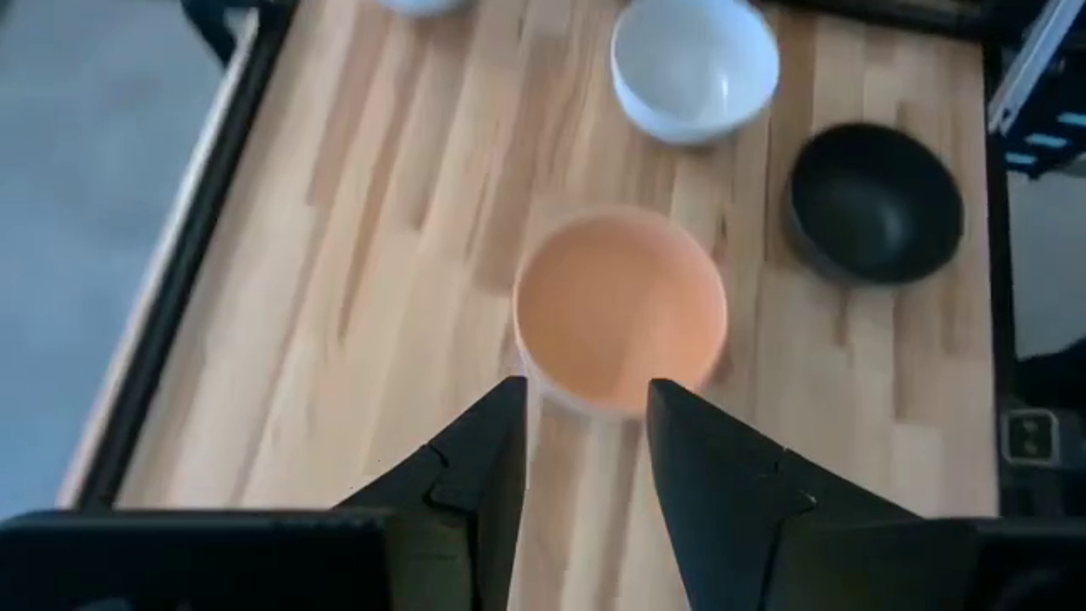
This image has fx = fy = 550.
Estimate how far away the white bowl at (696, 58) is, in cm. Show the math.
Physical size ≈ 14.8 cm
Opposite edges: (613, 72), (778, 72)
Size in pixels = 778 - 613 = 165 px
Distance = focal length · physical size / size in pixels = 550 · 14.8 / 165 = 49.3 cm
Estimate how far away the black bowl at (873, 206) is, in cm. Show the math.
Physical size ≈ 13.8 cm
Opposite edges: (864, 283), (886, 128)
Size in pixels = √((886 - 864)² + (283 - 128)²) = 157 px
Distance = focal length · physical size / size in pixels = 550 · 13.8 / 157 = 48.3 cm
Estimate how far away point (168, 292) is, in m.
0.469
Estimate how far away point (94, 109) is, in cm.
148.3
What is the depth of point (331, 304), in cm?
48.7
